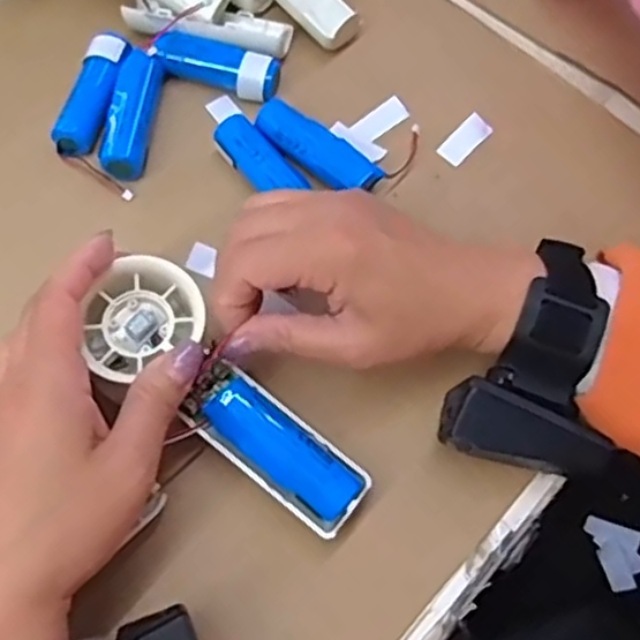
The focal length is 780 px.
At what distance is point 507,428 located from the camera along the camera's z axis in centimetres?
34.3

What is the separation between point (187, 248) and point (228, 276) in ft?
0.277

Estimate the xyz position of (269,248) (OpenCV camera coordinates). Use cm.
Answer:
(-2.1, -3.0, 31.9)

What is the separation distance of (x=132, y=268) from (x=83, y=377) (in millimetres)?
63

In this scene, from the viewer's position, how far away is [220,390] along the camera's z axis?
0.351m

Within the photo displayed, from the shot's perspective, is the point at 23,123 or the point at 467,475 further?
the point at 23,123

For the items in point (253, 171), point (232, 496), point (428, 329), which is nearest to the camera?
point (428, 329)

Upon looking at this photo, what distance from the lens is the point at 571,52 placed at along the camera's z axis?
0.461 metres

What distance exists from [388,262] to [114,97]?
0.649 feet

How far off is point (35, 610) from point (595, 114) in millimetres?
387

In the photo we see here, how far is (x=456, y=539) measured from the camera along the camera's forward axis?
1.195 ft

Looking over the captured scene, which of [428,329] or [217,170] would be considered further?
[217,170]

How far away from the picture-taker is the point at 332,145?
1.360 feet

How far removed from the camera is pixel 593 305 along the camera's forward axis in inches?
13.06

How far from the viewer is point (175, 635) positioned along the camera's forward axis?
0.295 meters

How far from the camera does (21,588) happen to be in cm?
26.2

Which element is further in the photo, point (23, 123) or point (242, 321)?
point (23, 123)

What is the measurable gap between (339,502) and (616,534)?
11.07 inches

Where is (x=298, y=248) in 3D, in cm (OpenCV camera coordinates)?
(-0.9, -2.9, 31.5)

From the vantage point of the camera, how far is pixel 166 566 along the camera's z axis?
0.343 metres

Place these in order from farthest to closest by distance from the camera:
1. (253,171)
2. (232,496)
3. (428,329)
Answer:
(253,171)
(232,496)
(428,329)

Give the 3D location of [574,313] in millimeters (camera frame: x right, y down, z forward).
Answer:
(108, -3, 329)

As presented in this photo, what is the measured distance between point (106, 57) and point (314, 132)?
125 mm
